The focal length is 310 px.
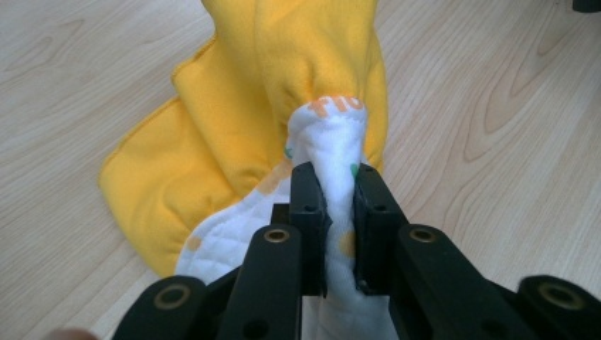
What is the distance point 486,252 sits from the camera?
176 mm

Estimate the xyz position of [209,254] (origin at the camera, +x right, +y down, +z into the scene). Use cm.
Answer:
(-3.6, 3.3, 12.1)

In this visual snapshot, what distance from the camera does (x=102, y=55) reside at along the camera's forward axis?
0.213 meters

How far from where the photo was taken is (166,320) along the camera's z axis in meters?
0.051

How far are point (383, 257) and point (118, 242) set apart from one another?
154 mm

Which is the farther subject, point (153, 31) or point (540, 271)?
point (153, 31)

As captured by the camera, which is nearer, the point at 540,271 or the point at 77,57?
the point at 540,271

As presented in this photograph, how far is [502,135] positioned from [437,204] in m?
0.072

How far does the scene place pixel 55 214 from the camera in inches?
6.81

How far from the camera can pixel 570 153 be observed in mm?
202

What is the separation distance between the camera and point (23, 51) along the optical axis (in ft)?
0.693

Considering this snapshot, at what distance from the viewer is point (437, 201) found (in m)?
0.186

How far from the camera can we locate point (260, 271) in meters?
0.060

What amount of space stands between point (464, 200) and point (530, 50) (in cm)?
14.2

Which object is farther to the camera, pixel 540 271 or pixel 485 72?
pixel 485 72

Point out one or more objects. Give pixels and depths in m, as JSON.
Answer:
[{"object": "cloth", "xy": [333, 152], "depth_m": 0.085}]

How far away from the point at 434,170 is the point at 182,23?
206 millimetres

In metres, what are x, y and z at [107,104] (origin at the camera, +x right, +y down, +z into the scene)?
(-0.126, -0.043, 0.199)
